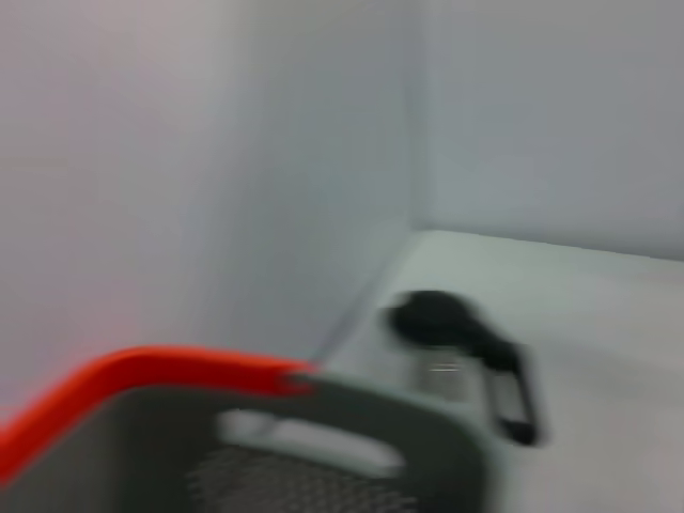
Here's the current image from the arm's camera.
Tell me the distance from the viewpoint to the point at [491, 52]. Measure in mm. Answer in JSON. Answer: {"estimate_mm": 805}
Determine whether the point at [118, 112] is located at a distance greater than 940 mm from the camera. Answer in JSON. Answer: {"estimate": false}
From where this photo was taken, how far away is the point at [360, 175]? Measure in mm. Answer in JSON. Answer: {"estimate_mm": 783}
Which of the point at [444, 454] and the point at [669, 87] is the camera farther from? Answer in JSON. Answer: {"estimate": "point at [669, 87]"}
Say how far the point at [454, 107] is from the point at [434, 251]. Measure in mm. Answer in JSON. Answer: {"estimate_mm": 193}
